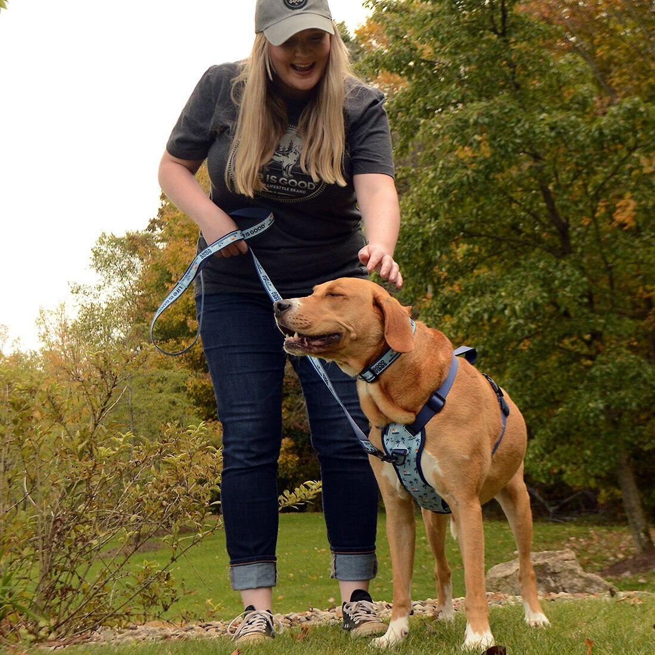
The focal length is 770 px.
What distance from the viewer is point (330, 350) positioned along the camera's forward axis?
3.28m

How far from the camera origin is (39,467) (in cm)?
470

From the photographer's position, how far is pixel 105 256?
3400 cm

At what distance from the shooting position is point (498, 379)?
13648 mm

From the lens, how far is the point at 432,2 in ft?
44.4

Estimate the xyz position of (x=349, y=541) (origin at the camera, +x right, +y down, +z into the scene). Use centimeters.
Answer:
(10, 102, 366)

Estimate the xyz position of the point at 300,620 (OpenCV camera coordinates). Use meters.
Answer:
(-0.19, 2.09, 5.48)

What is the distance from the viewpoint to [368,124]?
12.0 ft

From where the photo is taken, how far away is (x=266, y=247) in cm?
366

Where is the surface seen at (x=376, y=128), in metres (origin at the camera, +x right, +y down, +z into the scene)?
(0.23, -0.95, 3.67)

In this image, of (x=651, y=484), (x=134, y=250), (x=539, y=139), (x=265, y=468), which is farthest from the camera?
(x=134, y=250)

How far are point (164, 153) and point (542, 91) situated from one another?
1100 centimetres

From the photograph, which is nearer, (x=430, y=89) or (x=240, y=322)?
(x=240, y=322)

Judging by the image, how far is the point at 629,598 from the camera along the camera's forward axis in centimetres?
586

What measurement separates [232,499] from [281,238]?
4.08ft

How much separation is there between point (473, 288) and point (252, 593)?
9824 millimetres

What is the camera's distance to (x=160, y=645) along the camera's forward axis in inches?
127

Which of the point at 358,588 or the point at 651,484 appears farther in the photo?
the point at 651,484

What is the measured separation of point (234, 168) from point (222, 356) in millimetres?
872

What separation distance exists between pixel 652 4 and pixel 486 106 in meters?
3.75

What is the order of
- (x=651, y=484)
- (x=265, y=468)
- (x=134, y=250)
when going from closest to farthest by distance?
1. (x=265, y=468)
2. (x=651, y=484)
3. (x=134, y=250)

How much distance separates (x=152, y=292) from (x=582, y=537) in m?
18.6

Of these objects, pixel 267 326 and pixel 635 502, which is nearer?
pixel 267 326
